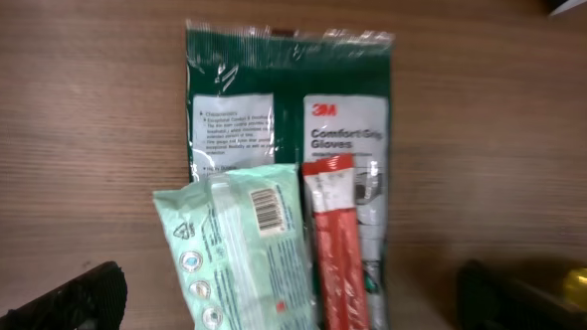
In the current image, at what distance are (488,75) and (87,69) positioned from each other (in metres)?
0.28

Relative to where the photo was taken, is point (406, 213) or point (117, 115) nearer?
point (117, 115)

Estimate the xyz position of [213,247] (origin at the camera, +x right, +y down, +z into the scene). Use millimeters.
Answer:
(-46, 47, 185)

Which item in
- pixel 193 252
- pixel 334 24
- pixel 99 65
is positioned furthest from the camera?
pixel 334 24

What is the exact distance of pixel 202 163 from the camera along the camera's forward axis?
0.669ft

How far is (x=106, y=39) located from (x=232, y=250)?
15.5 cm

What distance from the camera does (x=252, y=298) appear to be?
18.7 centimetres

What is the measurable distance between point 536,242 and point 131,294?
12.03 inches

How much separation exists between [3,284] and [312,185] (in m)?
0.20

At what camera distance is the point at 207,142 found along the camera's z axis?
0.20 metres

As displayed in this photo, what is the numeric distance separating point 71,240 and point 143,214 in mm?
47

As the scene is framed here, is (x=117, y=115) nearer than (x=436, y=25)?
Yes

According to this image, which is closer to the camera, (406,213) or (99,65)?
(99,65)

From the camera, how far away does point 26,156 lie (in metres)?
0.20

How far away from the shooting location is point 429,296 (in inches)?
9.56

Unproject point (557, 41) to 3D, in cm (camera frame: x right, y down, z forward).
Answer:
(21.0, -9.8, 25.4)

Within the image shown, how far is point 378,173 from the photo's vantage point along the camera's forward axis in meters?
0.22

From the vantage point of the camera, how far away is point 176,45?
21.0cm

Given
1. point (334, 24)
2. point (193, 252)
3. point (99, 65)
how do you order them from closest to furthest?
point (193, 252) → point (99, 65) → point (334, 24)

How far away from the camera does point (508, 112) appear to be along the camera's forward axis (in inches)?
9.81

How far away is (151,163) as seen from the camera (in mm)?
209

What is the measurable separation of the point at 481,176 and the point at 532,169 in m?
0.05

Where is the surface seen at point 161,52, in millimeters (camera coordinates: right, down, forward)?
(-86, -73, 209)
